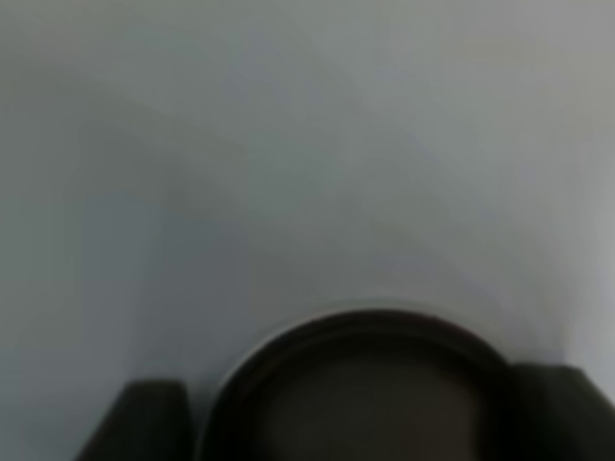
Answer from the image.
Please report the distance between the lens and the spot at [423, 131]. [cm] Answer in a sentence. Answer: From the viewpoint of this photo, the spot at [423, 131] is 11.3 cm away.
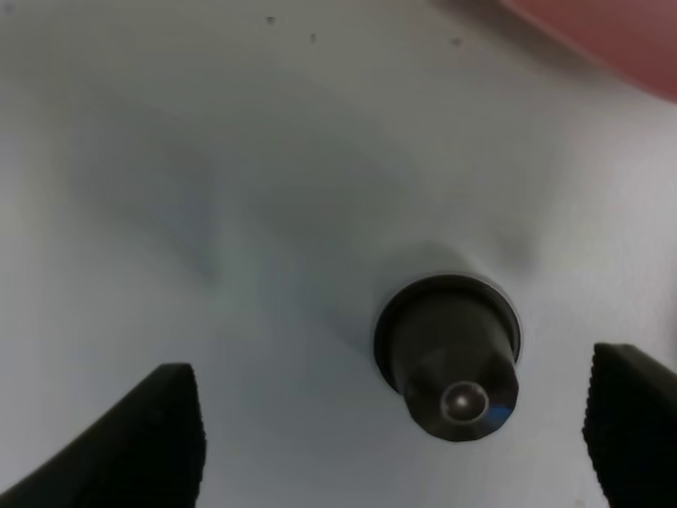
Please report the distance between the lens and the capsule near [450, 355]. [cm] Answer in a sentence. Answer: From the viewpoint of this photo, the capsule near [450, 355] is 12.4 cm away.
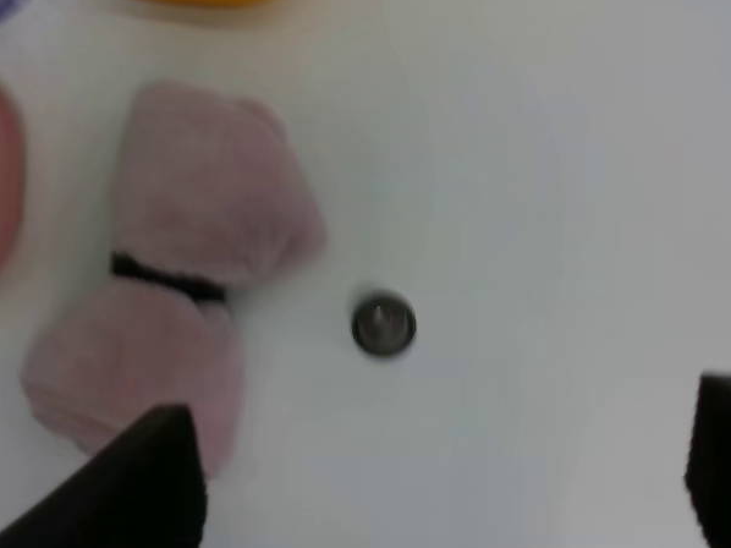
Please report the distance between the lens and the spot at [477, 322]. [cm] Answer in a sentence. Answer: From the viewpoint of this photo, the spot at [477, 322] is 40.7 cm away.
